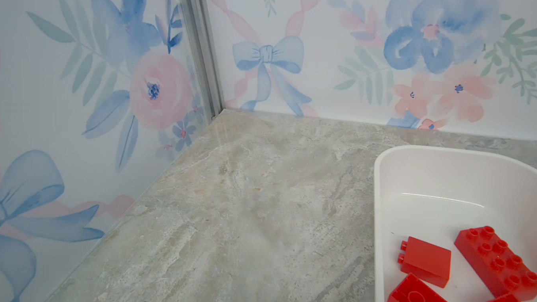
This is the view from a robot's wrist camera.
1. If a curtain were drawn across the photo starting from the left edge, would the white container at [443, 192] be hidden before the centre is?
no
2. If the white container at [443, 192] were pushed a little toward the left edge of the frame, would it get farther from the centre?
no
